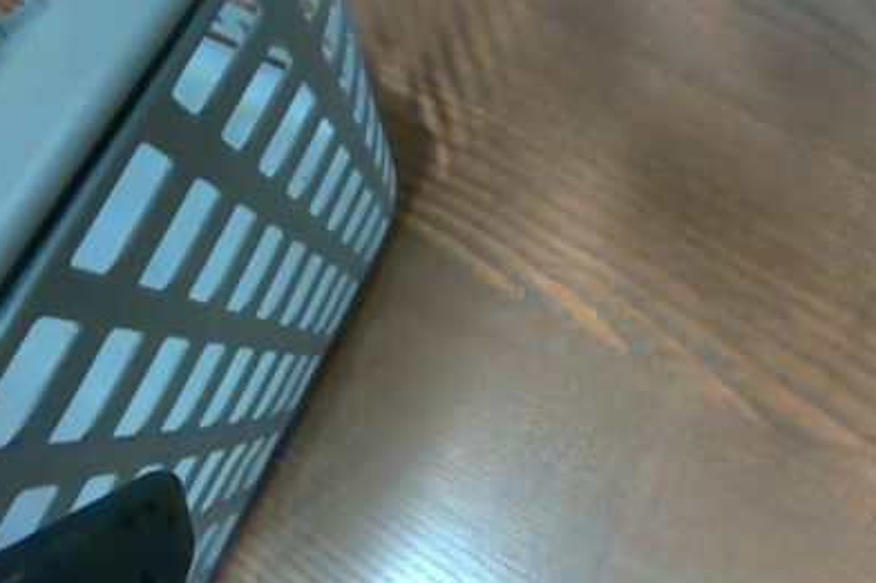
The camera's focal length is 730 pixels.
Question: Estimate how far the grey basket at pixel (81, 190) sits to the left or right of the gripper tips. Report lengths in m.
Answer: 0.072 metres to the left

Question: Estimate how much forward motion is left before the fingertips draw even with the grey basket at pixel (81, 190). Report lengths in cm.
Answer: around 3.9 centimetres

